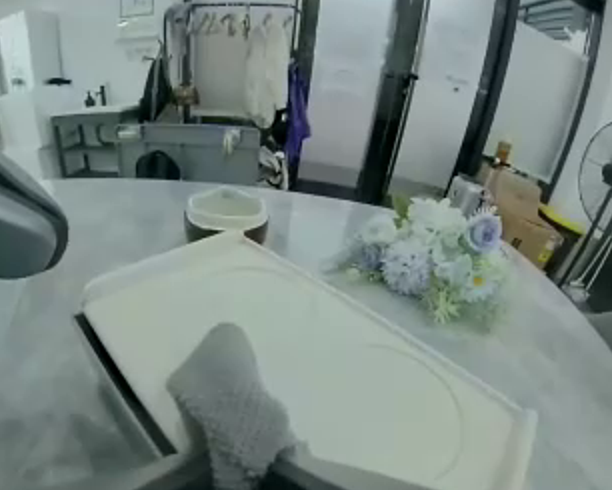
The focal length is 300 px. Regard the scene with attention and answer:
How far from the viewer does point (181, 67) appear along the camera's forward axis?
2.178m

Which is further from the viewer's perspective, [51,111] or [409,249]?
[51,111]

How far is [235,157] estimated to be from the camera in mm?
2068

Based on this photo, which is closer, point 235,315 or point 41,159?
point 235,315

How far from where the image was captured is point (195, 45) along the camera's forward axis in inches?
85.45

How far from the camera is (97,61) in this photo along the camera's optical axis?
2.037m

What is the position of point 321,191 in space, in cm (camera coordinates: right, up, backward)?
(14.2, 49.6, -284.6)

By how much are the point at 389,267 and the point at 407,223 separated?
0.065 m

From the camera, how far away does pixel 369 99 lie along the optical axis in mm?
2512

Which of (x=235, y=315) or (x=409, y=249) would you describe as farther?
(x=409, y=249)

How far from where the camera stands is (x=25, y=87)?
1763 millimetres

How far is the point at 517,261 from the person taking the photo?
0.564 meters

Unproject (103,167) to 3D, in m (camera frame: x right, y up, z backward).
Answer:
(-1.750, 0.767, -2.316)

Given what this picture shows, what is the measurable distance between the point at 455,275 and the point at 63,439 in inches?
14.78

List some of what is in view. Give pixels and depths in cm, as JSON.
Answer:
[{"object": "grey waffle-textured cloth", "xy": [231, 423], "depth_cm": 8.0}, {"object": "box", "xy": [335, 361], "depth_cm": 15.7}]

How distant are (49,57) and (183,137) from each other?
5.039ft

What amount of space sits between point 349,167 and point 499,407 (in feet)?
9.094

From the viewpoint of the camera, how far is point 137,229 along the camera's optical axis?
1.308 ft
